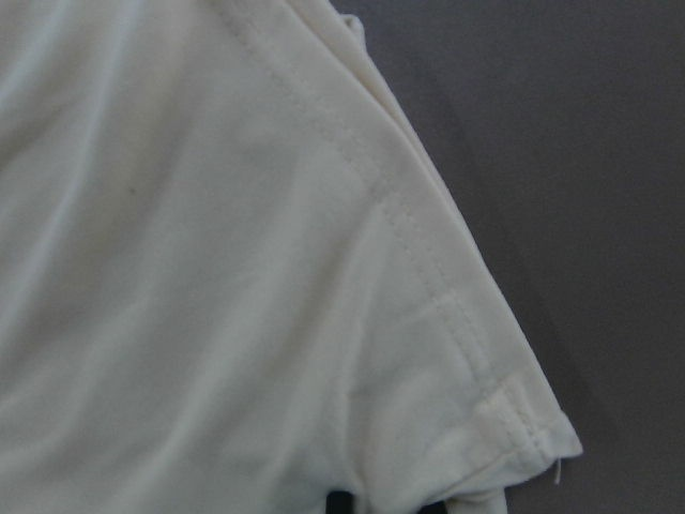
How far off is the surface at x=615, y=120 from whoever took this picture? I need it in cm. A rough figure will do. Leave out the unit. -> 16
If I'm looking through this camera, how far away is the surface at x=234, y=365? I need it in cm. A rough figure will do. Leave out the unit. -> 15
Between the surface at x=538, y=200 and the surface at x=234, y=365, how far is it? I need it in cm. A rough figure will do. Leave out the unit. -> 11
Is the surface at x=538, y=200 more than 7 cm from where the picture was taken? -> Yes.
